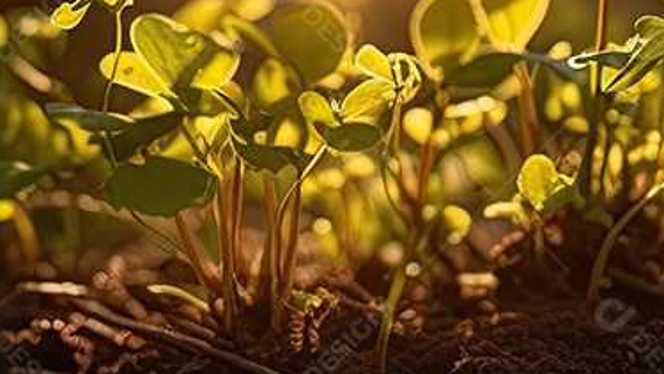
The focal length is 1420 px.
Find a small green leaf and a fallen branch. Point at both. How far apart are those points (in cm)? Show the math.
Small green leaf: at (160, 187), depth ~ 23.8 cm
Fallen branch: at (259, 371), depth ~ 25.1 cm
Offset in the image plane ~ 3.5 cm
Depth offset = 25.1 - 23.8 = 1.3 cm
Straight-line distance = sqrt(offset in the image plane**2 + depth offset**2) = sqrt(3.5**2 + 1.3**2) = 3.7 cm
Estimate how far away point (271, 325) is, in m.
0.27
